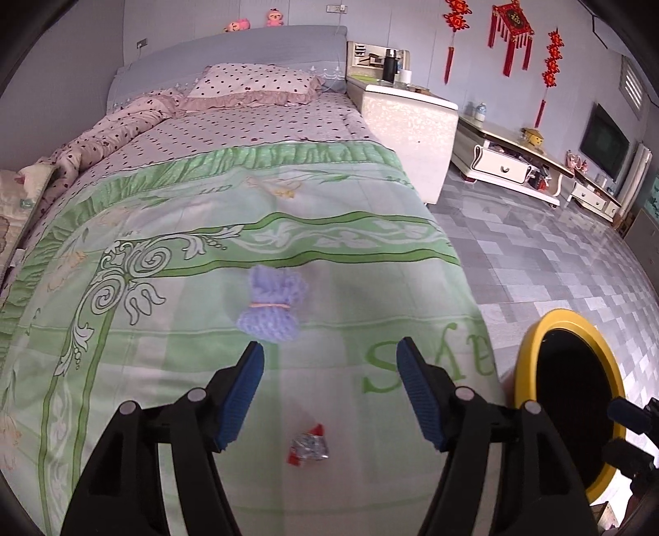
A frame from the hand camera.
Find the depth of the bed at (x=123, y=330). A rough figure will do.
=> ~0.22 metres.
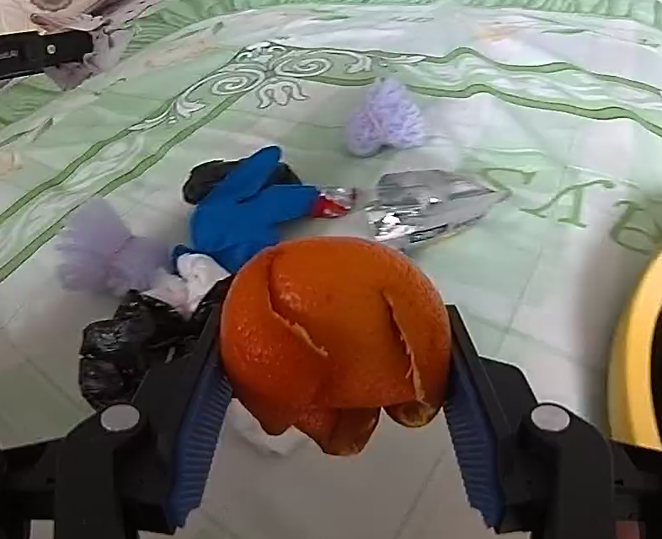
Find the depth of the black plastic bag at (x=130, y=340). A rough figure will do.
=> ~0.27 metres.
